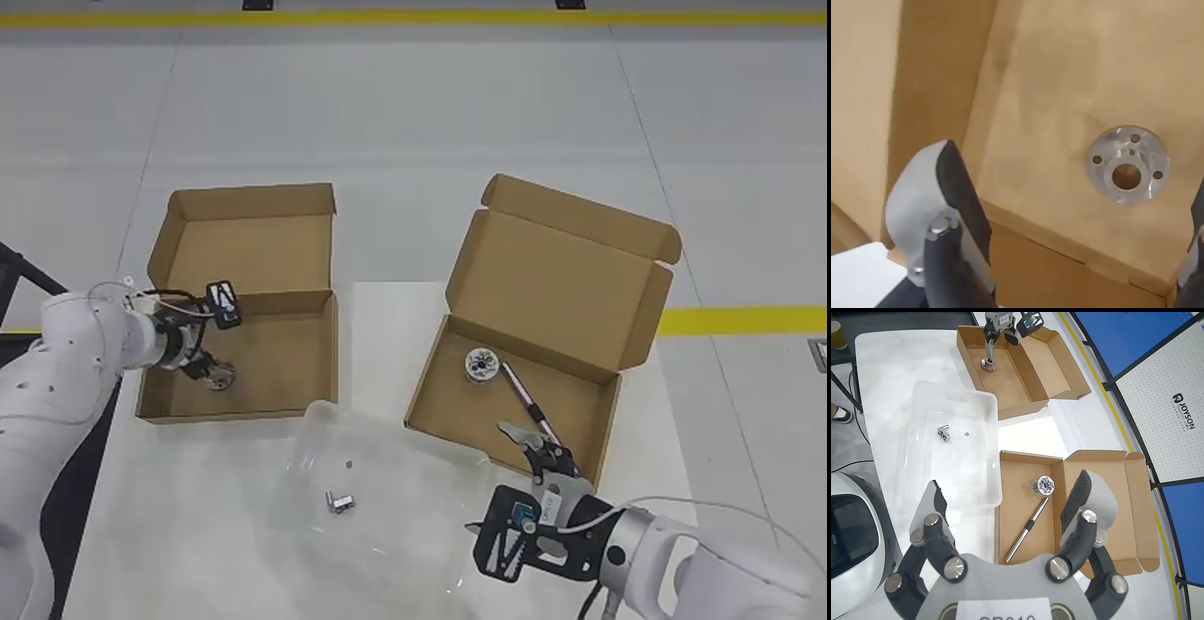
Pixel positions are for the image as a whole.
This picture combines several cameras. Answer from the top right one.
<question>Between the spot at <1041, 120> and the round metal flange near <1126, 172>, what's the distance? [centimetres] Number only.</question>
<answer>7.2</answer>
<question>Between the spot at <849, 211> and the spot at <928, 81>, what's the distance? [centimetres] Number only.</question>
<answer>9.9</answer>
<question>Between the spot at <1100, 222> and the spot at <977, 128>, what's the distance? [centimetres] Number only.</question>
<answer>12.3</answer>
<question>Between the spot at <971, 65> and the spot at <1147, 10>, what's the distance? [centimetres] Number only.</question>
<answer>11.6</answer>
